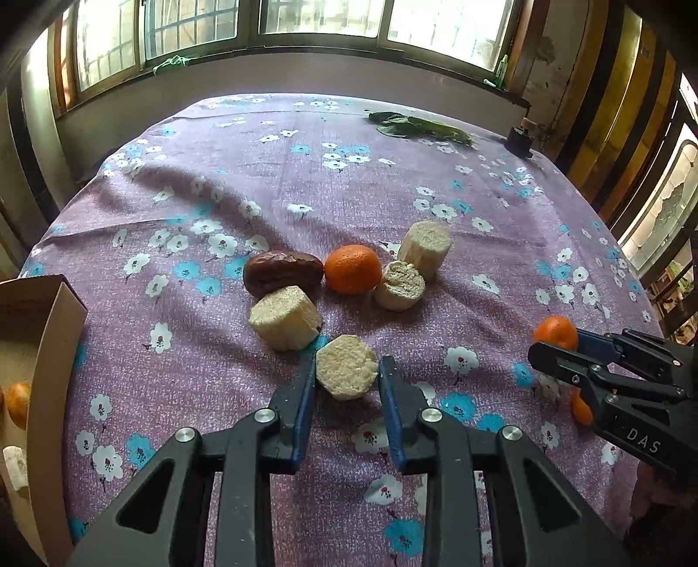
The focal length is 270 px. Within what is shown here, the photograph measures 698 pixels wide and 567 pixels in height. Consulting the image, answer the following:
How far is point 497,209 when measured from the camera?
0.903 feet

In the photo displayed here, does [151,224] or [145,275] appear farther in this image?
[151,224]

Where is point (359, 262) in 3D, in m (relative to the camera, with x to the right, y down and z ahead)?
(0.007, -0.019, 0.158)

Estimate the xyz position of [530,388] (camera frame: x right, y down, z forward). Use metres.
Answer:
(0.124, 0.064, 0.143)

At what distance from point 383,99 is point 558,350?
1227mm

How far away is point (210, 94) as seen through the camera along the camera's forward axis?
87.1 centimetres

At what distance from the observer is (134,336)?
0.135m

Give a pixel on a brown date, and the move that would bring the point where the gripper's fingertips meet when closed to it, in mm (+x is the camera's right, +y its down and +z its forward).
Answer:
[282, 272], offset (-38, -47, 23)

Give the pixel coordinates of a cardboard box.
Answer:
(48,349)

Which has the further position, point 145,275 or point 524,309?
point 524,309

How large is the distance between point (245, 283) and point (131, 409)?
10.9 cm

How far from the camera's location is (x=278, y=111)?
0.396 m

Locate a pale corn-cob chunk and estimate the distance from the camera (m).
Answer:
[346,367], 0.116 m

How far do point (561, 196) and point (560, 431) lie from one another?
455 mm

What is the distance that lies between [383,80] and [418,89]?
0.161m

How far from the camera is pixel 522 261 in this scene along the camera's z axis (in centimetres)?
22.5

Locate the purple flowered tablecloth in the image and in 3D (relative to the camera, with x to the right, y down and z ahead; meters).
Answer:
(306, 183), at (-0.042, -0.110, 0.248)

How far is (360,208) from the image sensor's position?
0.232m

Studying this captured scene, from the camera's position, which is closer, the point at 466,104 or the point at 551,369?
the point at 551,369

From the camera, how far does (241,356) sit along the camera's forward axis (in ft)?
0.462

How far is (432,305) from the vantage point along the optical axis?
173mm
